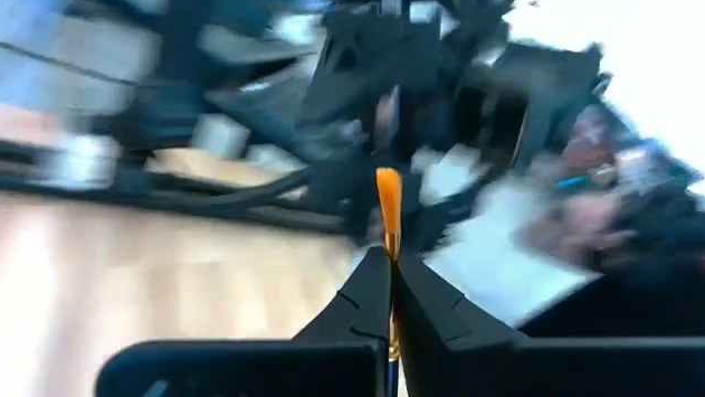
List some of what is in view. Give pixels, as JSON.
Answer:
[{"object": "brush", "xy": [388, 209]}]

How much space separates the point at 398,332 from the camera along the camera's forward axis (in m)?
0.091

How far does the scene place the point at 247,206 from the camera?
0.546m

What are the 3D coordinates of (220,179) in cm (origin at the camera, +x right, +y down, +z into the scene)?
(-22.3, -3.2, 61.6)

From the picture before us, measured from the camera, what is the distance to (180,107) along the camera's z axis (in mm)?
426

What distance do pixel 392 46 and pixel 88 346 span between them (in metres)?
0.365

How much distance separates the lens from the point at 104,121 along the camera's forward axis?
42.3 centimetres

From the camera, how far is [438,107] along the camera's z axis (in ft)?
0.697

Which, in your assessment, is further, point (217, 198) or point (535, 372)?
point (217, 198)

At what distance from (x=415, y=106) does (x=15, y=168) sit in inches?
18.34

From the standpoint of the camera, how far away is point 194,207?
0.515m

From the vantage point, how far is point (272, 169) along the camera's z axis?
0.746 meters

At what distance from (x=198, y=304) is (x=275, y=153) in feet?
1.355

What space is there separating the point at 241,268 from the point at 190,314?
0.336 feet

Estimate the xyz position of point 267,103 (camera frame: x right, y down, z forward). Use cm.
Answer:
(-17.5, -19.6, 75.0)

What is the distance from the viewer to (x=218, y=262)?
485 mm

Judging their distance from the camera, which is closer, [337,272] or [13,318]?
[13,318]

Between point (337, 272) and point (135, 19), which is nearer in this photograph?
point (337, 272)
